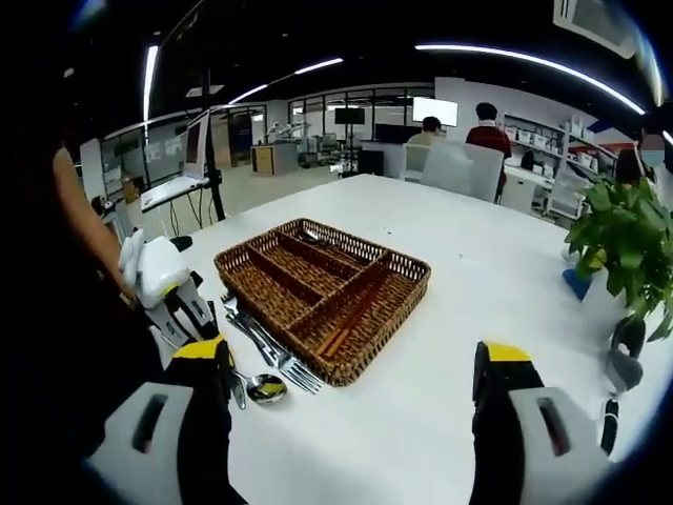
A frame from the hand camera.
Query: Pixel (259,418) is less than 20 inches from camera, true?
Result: yes
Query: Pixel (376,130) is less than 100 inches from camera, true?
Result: no
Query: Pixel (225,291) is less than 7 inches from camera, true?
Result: no
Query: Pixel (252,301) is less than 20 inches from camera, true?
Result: yes
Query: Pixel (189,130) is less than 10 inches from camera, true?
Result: no
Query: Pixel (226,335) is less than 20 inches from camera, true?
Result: yes
